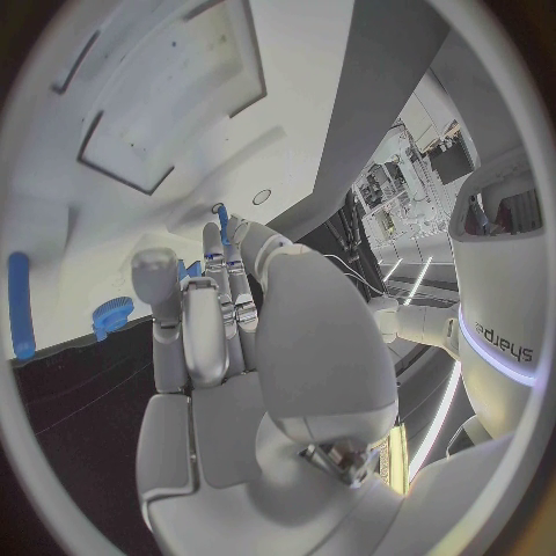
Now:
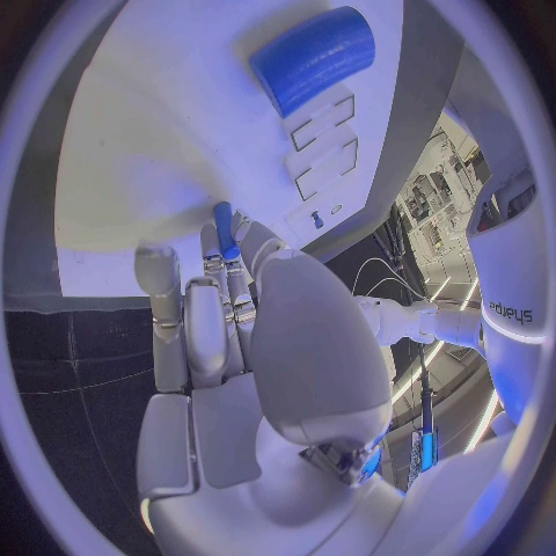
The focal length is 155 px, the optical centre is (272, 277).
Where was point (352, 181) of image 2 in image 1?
[285, 147]
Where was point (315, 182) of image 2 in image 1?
[157, 144]
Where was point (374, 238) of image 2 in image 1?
[328, 227]
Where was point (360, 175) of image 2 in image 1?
[300, 137]
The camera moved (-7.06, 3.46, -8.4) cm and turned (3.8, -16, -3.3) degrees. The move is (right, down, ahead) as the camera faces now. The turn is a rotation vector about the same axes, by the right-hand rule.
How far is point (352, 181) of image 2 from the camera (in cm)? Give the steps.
Match in image 1: (285, 147)
Lens distortion: too large to triangulate
Depth ≈ 19.5 cm
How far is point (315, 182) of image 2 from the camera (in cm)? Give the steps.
Match in image 1: (157, 144)
Lens distortion: too large to triangulate
Depth ≈ 13.9 cm
